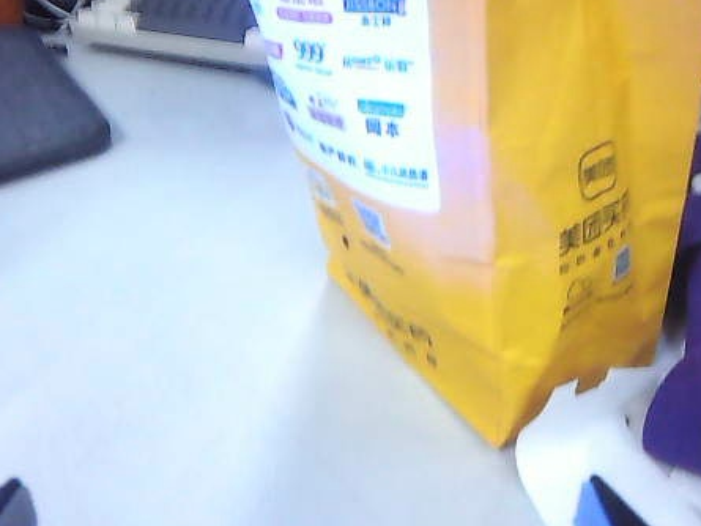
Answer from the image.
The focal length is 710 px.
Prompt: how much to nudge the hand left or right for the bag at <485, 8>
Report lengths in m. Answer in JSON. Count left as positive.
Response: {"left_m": -0.038}

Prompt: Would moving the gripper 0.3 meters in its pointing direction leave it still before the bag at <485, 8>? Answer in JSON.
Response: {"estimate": false}

